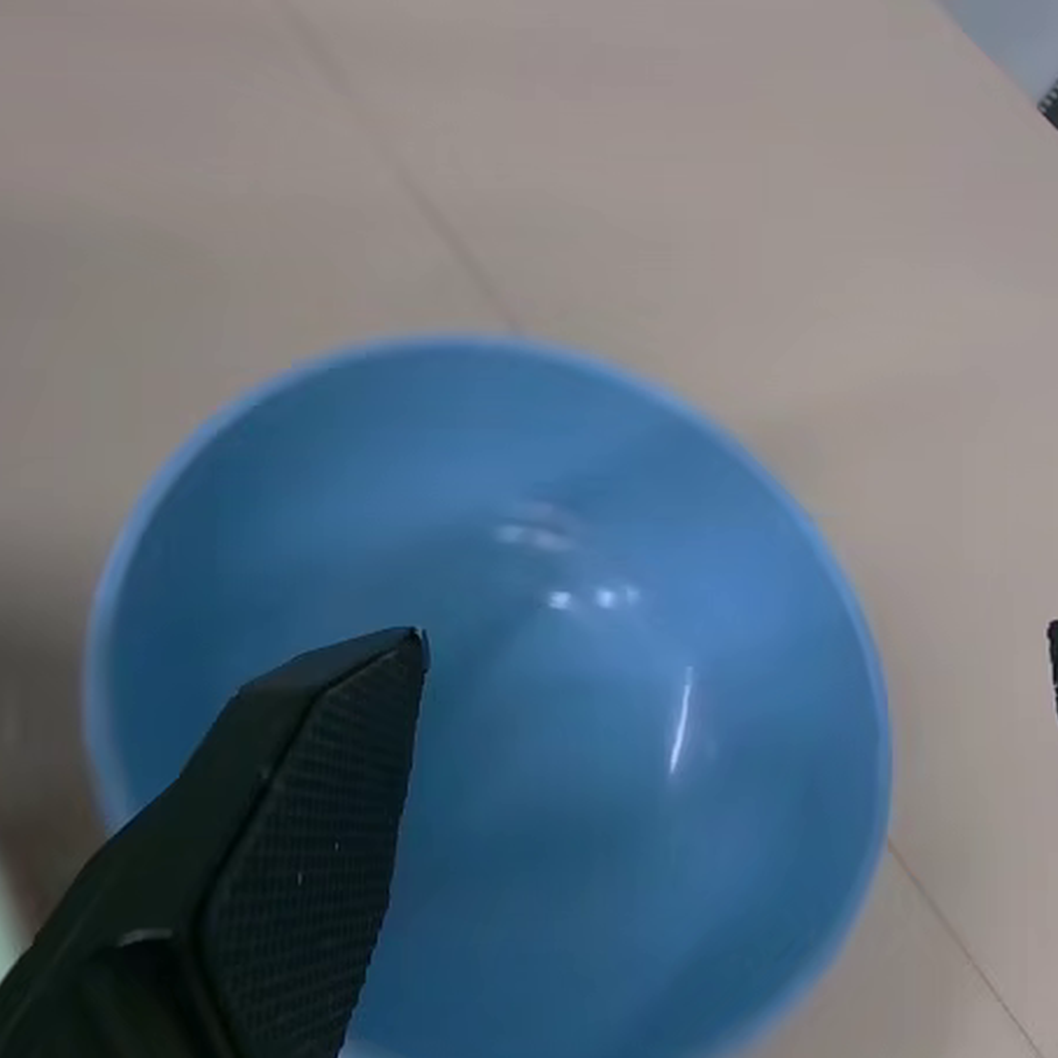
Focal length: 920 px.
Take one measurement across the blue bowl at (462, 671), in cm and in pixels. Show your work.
Real size ~ 14.0 cm
Edges: (210, 423), (794, 996)
Apparent size = sqrt((794 - 210)**2 + (996 - 423)**2) = 818 px
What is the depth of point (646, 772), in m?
0.21
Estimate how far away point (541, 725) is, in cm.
20.6
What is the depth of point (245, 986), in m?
0.06
